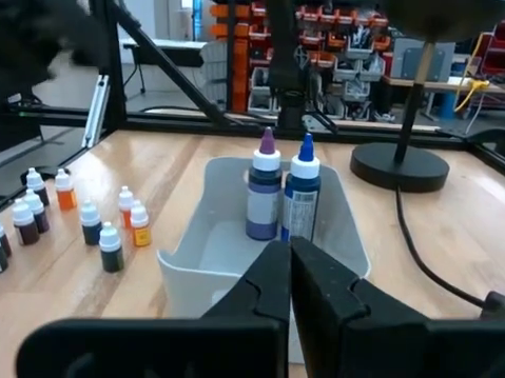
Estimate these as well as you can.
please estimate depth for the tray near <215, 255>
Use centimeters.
It's 34.3 cm away.

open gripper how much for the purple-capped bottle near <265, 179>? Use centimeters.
Something like 3.2 cm.

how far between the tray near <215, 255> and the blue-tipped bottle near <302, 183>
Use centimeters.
They're about 11.1 cm apart.

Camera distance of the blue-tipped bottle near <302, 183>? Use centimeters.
32.4 cm from the camera.

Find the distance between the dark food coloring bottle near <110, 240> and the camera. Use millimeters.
308 mm.

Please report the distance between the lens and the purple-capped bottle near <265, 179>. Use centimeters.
Around 33.3 cm.

